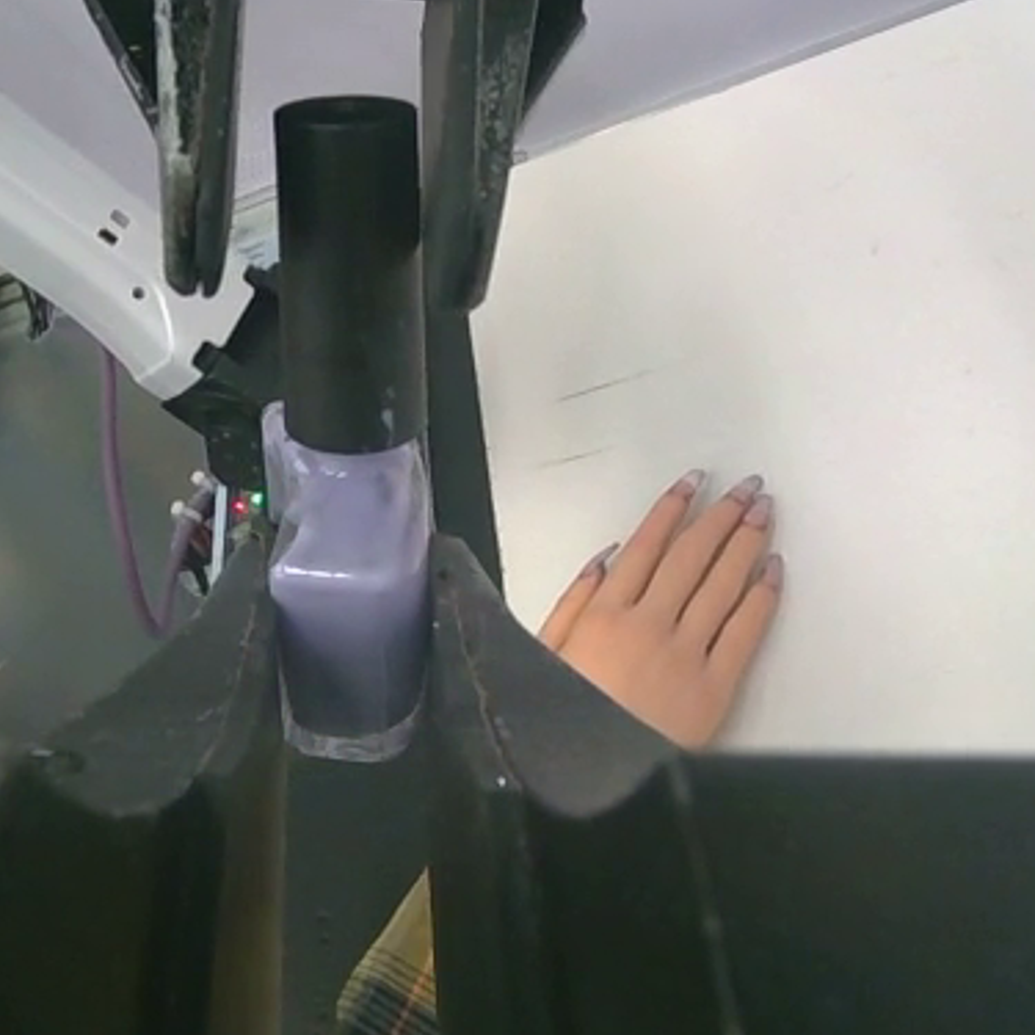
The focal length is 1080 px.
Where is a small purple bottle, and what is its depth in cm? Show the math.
Location: (349, 481)
Endpoints: (333, 101), (357, 757)
Apparent size = sqrt((357 - 333)**2 + (757 - 101)**2) = 656 px
Real size ~ 6.8 cm
Depth = focal length * real size / apparent size = 1080 * 6.8 / 656 = 11.2 cm
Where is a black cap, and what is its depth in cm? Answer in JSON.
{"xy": [349, 150], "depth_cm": 10.0}
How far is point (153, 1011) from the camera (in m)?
0.044
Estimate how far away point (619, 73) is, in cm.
75.6
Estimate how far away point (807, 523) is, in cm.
47.8
